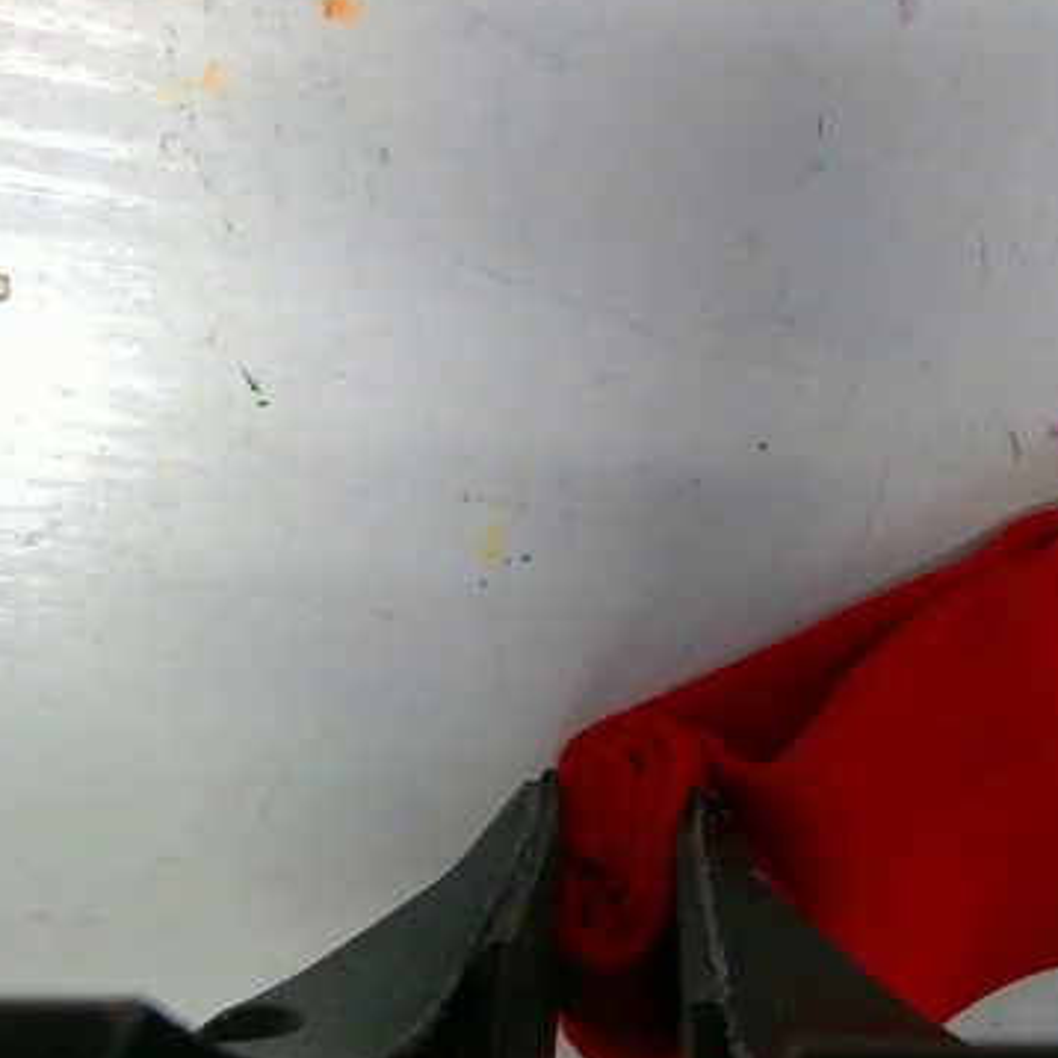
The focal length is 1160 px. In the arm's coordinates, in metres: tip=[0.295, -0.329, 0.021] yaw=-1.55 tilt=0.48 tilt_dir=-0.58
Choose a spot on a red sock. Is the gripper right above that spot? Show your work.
Red sock: at (1047, 755)
Where the gripper would land: (626, 812)
Offset right in the image ≈ 0.062 m
Offset up in the image ≈ -0.001 m
Image right, in the arm's axes = (cos(yaw), sin(yaw)) = (cos(-1.55), sin(-1.55)) = (0.021, -1.000)
Image up, in the arm's axes = (-sin(yaw), cos(yaw)) = (1.000, 0.021)
Move = offset right × image right + offset up × image up = 0.062 × (0.021, -1.000) + (-0.001) × (1.000, 0.021) = (0.000, -0.062) m
Target = tip + move = (0.295, -0.329) + (0.000, -0.062) = (0.295, -0.391) m
Distance to move = √(0.000² + (-0.062)²) = 0.062 m
Lined up (within 0.02 m)? 0.062 ≥ 0.02, so no
